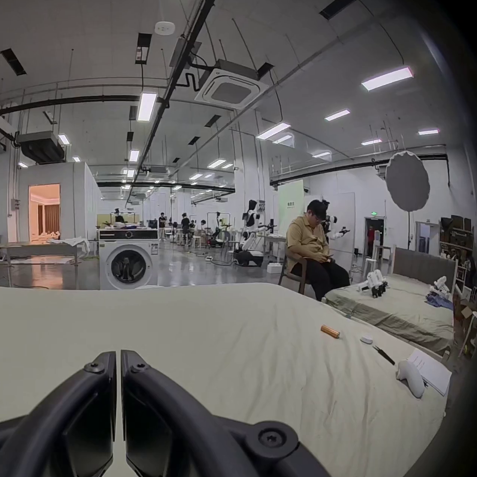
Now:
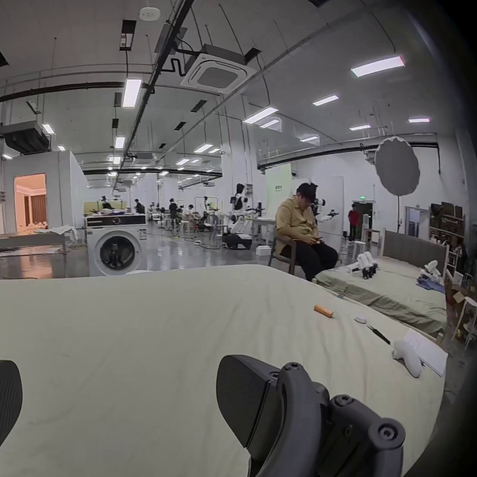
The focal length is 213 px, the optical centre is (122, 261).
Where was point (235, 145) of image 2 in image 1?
[248, 161]
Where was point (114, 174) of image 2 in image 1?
[127, 187]
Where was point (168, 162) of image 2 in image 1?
[181, 177]
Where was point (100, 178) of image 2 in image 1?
[114, 191]
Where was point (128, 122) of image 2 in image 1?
[143, 135]
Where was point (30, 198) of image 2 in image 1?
[44, 207]
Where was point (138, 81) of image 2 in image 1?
[153, 95]
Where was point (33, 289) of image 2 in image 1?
[44, 298]
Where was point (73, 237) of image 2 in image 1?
[85, 249]
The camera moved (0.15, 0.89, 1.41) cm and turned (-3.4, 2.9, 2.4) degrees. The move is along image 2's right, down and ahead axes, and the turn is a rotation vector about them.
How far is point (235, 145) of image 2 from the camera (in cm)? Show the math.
In image 1: (248, 161)
Lens distortion: too large to triangulate
Depth ≈ 574.9 cm
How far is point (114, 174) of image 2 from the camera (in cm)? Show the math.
In image 1: (127, 187)
Lens distortion: small
With the camera's turn undone = (127, 187) rotated by (3.4, -2.9, -2.4) degrees = (113, 173)
Parallax in x = 113 - 114 = -1 px, too small to triangulate
Depth ≈ 769.7 cm
